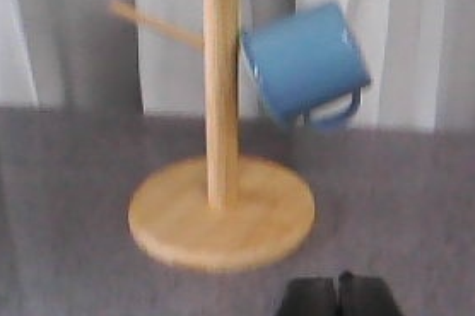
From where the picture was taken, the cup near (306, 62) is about 52.2 centimetres away.
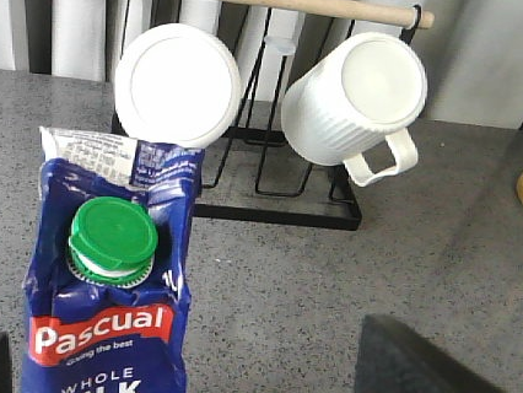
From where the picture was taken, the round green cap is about 20.5 centimetres away.
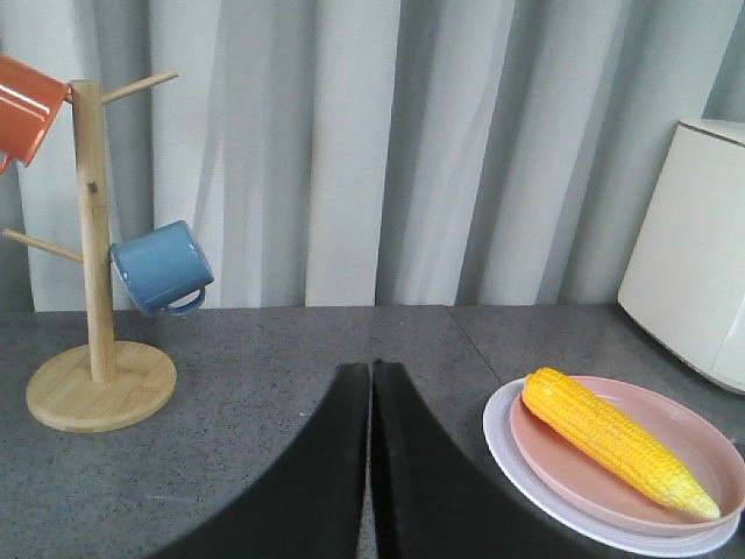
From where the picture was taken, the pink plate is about 50.7 centimetres away.
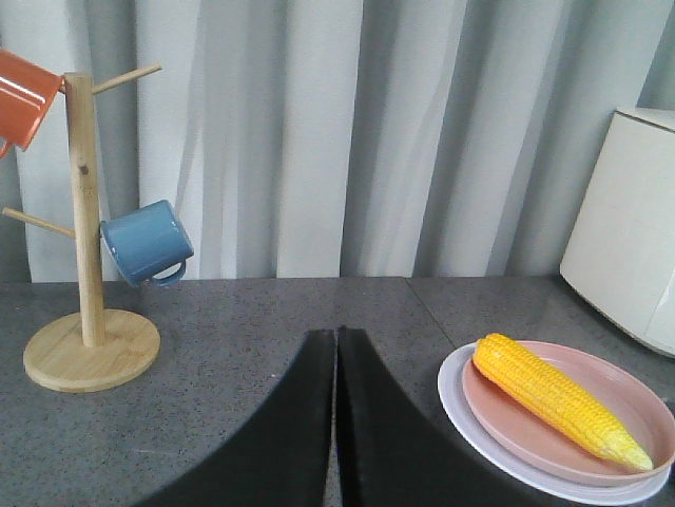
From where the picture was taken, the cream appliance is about 75.2 centimetres away.
